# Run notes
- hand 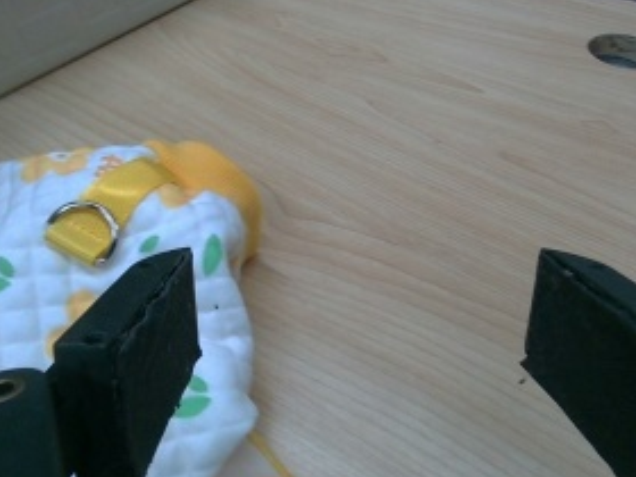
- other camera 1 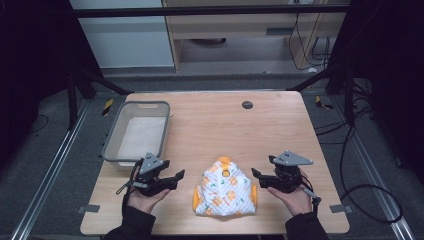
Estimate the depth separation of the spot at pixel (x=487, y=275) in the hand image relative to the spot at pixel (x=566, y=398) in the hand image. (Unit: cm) 13.9 cm
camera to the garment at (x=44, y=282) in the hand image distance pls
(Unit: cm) 16.1 cm
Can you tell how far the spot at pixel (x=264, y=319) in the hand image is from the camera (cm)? 21.4 cm
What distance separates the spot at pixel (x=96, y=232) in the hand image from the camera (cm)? 16.7 cm
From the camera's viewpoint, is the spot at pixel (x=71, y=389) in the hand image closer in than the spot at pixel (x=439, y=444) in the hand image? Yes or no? Yes
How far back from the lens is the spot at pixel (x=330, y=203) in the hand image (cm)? 26.1 cm
